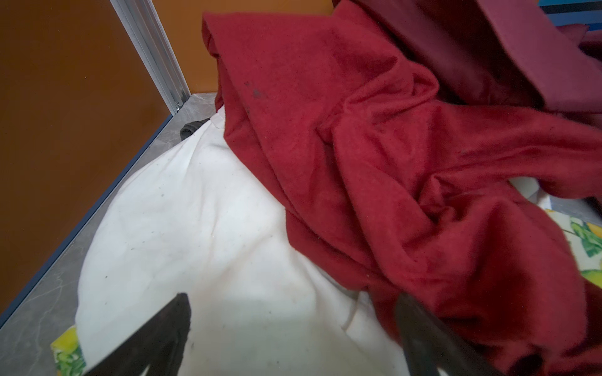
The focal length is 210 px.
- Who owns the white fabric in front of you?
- I can't tell from the photo who owns the white fabric.
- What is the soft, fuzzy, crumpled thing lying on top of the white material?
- It is a piece of cloth, bunched up in folds.
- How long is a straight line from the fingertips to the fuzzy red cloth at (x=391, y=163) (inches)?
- approximately 4 inches
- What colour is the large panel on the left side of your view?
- The panel on the left is brownish orange.
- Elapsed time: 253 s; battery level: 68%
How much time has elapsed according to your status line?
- The elapsed time is 253 s.
